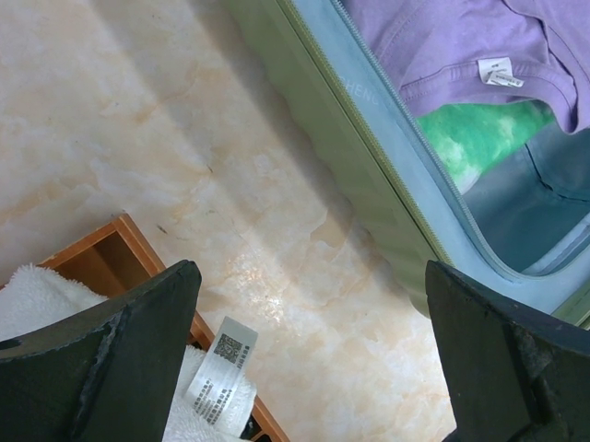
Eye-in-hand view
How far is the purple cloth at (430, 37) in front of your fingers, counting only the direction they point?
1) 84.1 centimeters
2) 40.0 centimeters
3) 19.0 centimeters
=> 3
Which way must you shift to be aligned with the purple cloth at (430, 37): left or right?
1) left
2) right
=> 2
